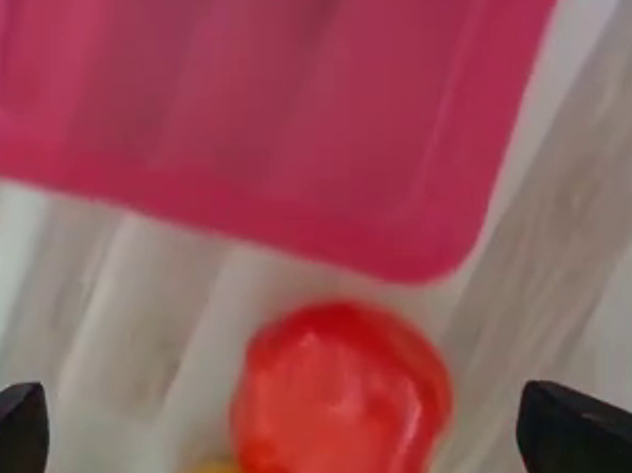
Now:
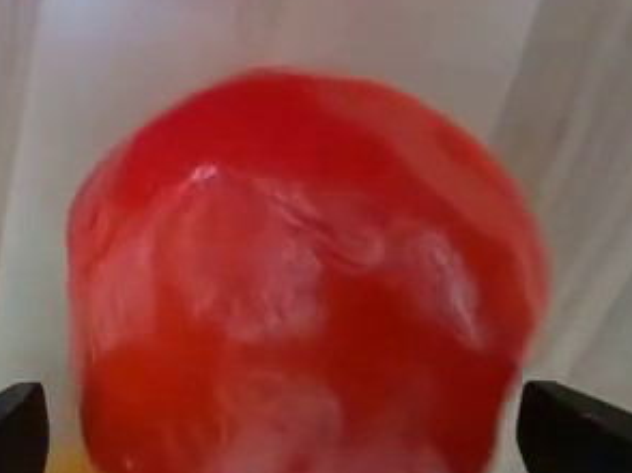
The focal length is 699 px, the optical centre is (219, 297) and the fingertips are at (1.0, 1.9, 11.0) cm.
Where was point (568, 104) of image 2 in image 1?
[480, 328]
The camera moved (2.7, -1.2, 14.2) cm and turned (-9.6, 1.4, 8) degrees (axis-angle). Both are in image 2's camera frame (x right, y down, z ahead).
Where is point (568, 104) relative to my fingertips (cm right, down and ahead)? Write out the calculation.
Match in image 1: (480, 328)
Lens distortion: small
With the camera's turn undone = (480, 328) rotated by (9.6, -1.4, -8) degrees = (457, 175)
Disparity in x = 457 - 568 = -111 px
Pixels from centre = 457 - 219 = 238 px
Depth = (focal length * move right - pixels from centre * move ahead) / disparity = (699 * 2.7 - 238 * 14.2) / (-111) = (1887.3 - 3379.6) / (-111) = -1492.3 / (-111) = 13.4 cm
Right of the camera = (x - centre x) * depth / focal length = (568 - 219) * 13.4 / 699 = 6.7 cm
Down from the camera = (y - centre y) * depth / focal length = (104 - 297) * 13.4 / 699 = -3.7 cm
From the fingertips = (right, down, depth) - fingertips = (6.7, -3.7, 13.4) - (1.0, 1.9, 11.0) = (5.7, -5.6, 2.4) cm
Would the fingertips close on that exact spot? no
